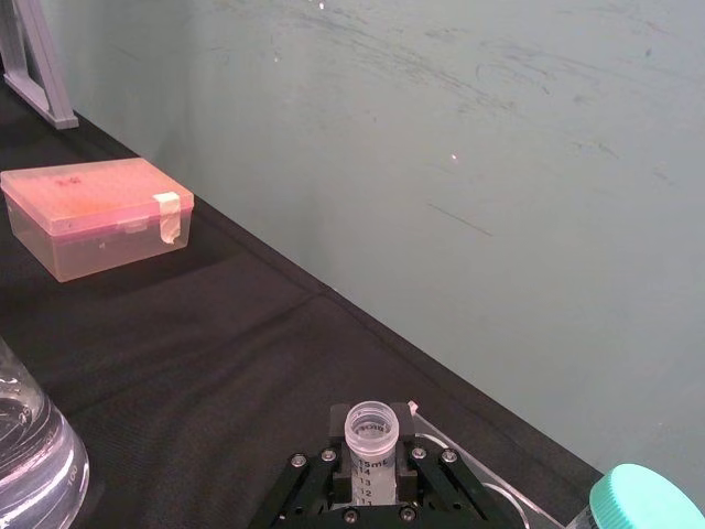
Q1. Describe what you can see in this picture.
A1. A black gripper at the bottom of the view holds a small clear tube with printed markings, above a surface covered in dark cloth. A pink-lidded box sits at the left, with part of a clear rounded container below it and a turquoise cap at the lower right. A scuffed pale grey-green wall fills much of the background.

Q2. Estimate how far from the lens the spot at <273, 209> is.
A2. 93.5 cm

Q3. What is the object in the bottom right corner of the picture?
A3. A turquoise screw cap

Q4. Give me the depth of the test tube at <372, 433>.
A4. 14.4 cm

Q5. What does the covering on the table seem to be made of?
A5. It seems to be made of dark woven fabric.

Q6. In this picture, how far from the camera is the spot at <253, 183>?
A6. 94.3 cm

